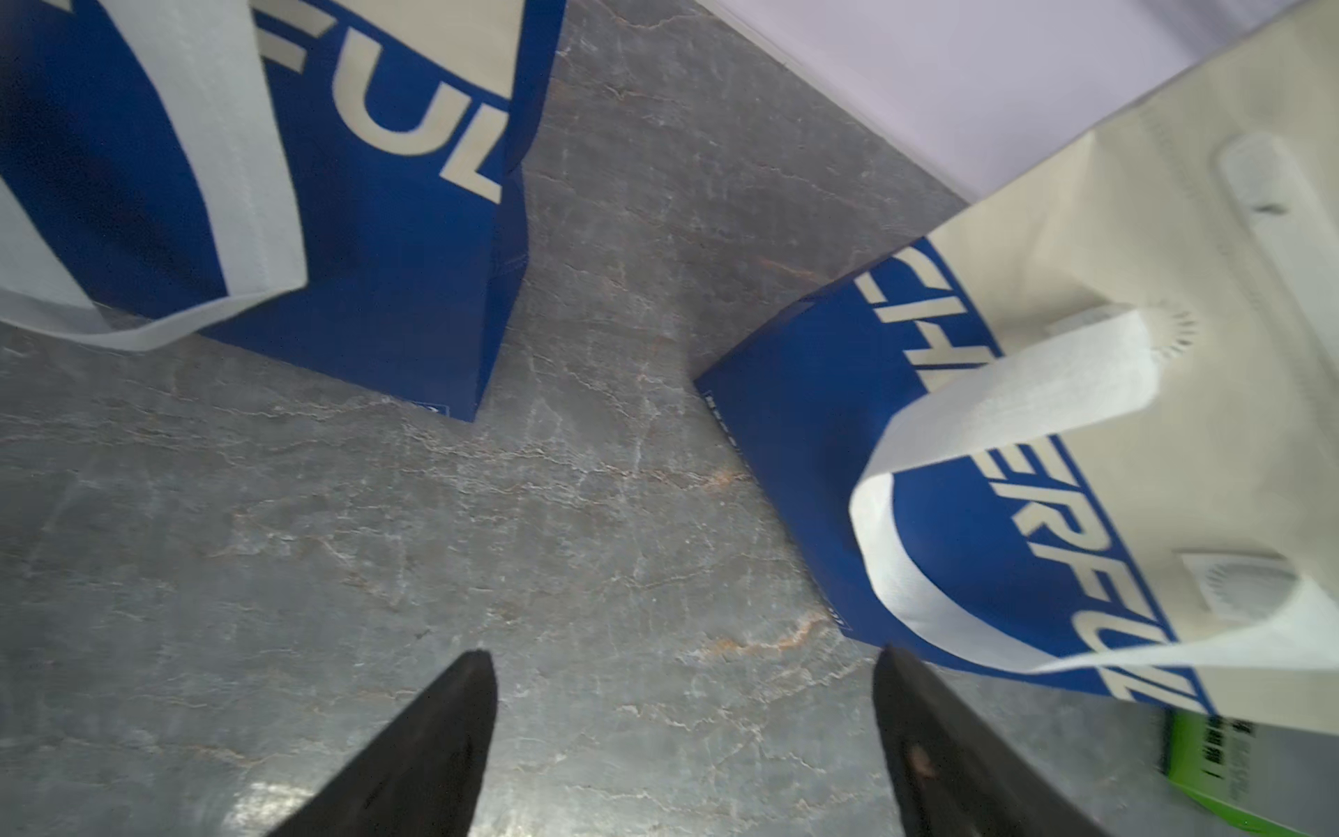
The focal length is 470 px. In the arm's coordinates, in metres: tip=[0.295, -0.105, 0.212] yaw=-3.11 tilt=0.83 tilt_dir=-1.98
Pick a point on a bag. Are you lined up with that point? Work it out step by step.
Bag: at (1104, 545)
Where the gripper would land if lowered straight down: (530, 595)
Offset right in the picture: about 0.171 m
Offset up in the picture: about 0.024 m
Picture right, in the arm's axes = (cos(yaw), sin(yaw)) = (cos(-3.11), sin(-3.11)) = (-1.000, -0.032)
Picture up, in the arm's axes = (-sin(yaw), cos(yaw)) = (0.032, -1.000)
Move = offset right * picture right + offset up * picture up = 0.171 * (-1.000, -0.032) + 0.024 * (0.032, -1.000) = (-0.170, -0.029) m
Target = tip + move = (0.295, -0.105) + (-0.170, -0.029) = (0.125, -0.134) m
Length of the move = sqrt((-0.170)^2 + (-0.029)^2) = 0.172 m
Lined up (within 0.02 m)? 0.172 >= 0.02, so no
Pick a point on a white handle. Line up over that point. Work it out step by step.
White handle: at (188, 39)
Where the gripper would land if lowered straight down: (530, 595)
Offset right in the picture: about -0.095 m
Offset up in the picture: about 0.106 m
Picture right, in the arm's axes = (cos(yaw), sin(yaw)) = (cos(-3.11), sin(-3.11)) = (-1.000, -0.032)
Picture up, in the arm's axes = (-sin(yaw), cos(yaw)) = (0.032, -1.000)
Move = offset right * picture right + offset up * picture up = -0.095 * (-1.000, -0.032) + 0.106 * (0.032, -1.000) = (0.098, -0.103) m
Target = tip + move = (0.295, -0.105) + (0.098, -0.103) = (0.393, -0.208) m
Length of the move = sqrt(0.098^2 + (-0.103)^2) = 0.142 m
Lined up already (within 0.02 m)? 0.142 >= 0.02, so no
